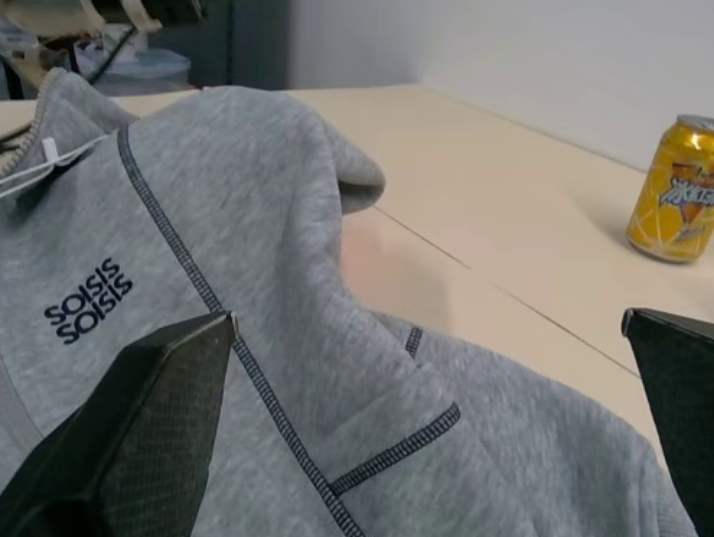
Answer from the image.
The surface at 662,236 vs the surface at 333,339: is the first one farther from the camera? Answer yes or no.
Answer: yes
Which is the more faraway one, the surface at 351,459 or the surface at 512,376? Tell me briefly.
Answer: Looks like the surface at 512,376.
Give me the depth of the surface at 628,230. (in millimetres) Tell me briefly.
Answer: 476 millimeters or so.
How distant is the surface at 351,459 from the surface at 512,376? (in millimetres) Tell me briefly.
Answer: About 83 millimeters.
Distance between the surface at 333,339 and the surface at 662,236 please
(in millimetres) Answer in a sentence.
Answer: They're about 341 millimeters apart.
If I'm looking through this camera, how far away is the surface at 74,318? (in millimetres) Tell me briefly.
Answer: About 250 millimeters.
